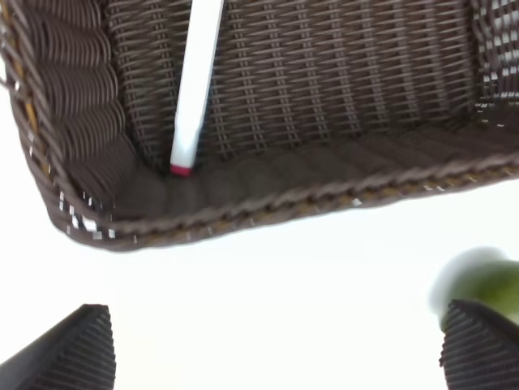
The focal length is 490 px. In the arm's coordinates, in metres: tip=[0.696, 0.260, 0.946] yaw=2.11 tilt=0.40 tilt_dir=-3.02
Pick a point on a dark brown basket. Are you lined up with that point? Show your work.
Dark brown basket: at (346, 105)
Where the gripper would land: (219, 235)
Gap right in the picture: about 0.081 m
Gap up in the picture: about 0.080 m
Picture right, in the arm's axes = (cos(yaw), sin(yaw)) = (cos(2.11), sin(2.11)) = (-0.513, 0.858)
Picture up, in the arm's axes = (-sin(yaw), cos(yaw)) = (-0.858, -0.513)
Move = gap right * picture right + gap up * picture up = 0.081 * (-0.513, 0.858) + 0.080 * (-0.858, -0.513) = (-0.110, 0.028) m
New position = tip + move = (0.696, 0.260) + (-0.110, 0.028) = (0.586, 0.288) m
Length of the move = sqrt((-0.110)^2 + 0.028^2) = 0.114 m
Lined up (within 0.02 m)? 0.114 >= 0.02, so no
